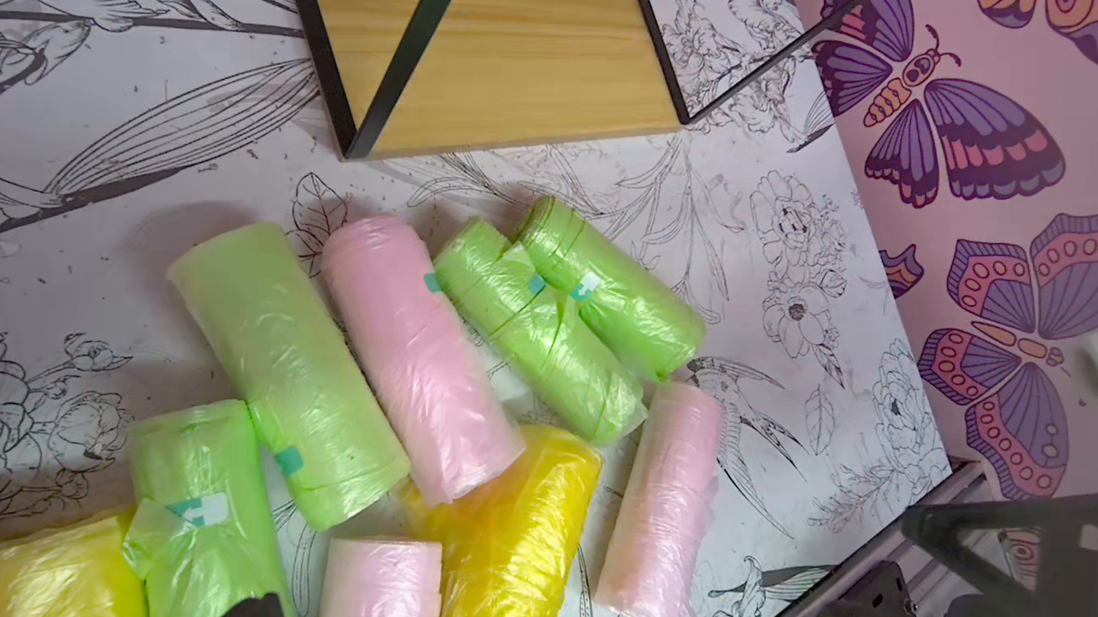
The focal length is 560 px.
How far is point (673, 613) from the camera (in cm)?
32.8
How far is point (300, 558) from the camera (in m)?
0.275
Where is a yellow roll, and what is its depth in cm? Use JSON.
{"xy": [510, 531], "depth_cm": 28.7}
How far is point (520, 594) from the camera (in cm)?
27.7
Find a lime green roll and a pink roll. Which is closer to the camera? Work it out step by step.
Lime green roll: pixel (644, 322), depth: about 36.2 cm
Pink roll: pixel (415, 354), depth: about 28.3 cm
Comparison: 28.3 < 36.2
Closer to the camera: pink roll
